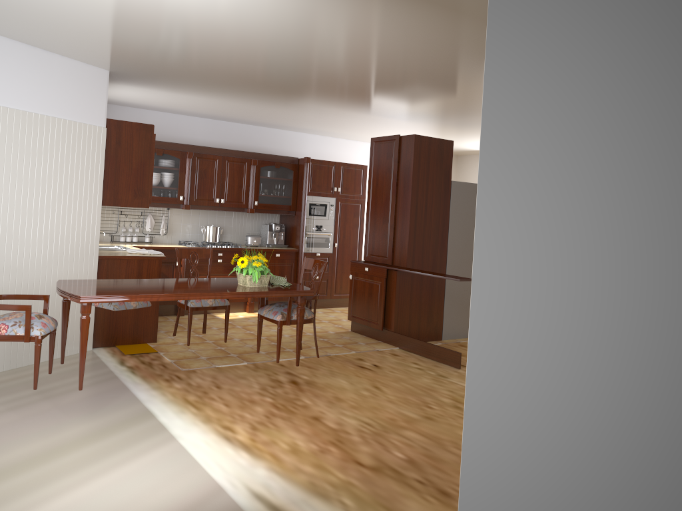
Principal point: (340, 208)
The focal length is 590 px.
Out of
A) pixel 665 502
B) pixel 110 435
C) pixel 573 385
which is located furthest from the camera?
pixel 110 435

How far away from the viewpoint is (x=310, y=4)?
3.21m

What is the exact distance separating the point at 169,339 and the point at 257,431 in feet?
8.09

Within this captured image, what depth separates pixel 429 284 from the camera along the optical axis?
20.6 feet

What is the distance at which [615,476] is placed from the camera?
1.94 meters

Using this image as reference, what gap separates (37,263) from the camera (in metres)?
4.60

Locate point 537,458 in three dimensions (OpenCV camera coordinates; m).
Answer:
(0.57, 0.73, 1.71)

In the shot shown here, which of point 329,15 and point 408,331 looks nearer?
point 329,15

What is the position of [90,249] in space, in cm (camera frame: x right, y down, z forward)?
(-216, 35, 507)

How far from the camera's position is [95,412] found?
3.65m

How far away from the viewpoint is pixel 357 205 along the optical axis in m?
8.32

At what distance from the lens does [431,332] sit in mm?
6334

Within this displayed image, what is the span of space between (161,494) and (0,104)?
307cm

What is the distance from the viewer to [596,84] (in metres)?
1.82

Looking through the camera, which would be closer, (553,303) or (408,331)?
(553,303)

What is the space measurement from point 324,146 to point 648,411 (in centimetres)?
696

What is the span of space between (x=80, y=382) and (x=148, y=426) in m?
0.47

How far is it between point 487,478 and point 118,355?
415 centimetres

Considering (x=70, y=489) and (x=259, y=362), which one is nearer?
(x=70, y=489)

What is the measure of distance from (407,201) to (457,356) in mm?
1688

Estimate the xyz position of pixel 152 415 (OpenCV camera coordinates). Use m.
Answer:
(-1.17, 1.29, 3.66)

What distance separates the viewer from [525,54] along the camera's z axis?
5.34ft

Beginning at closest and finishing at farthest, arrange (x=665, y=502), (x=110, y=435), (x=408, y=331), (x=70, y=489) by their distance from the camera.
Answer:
(x=665, y=502)
(x=70, y=489)
(x=110, y=435)
(x=408, y=331)
